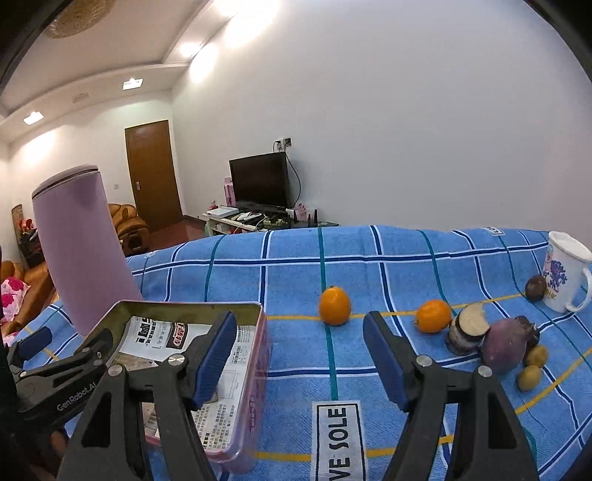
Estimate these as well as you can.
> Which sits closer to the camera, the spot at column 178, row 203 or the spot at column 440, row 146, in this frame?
the spot at column 440, row 146
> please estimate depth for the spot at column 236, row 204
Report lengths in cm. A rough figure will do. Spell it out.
two hundred twenty-two centimetres
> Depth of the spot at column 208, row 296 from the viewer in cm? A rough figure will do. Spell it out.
twenty-nine centimetres
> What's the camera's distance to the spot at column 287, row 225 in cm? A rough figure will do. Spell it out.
one hundred fifty-eight centimetres
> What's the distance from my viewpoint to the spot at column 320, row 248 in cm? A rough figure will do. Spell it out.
thirty-one centimetres
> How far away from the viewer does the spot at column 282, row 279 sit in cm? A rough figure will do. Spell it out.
twenty-nine centimetres
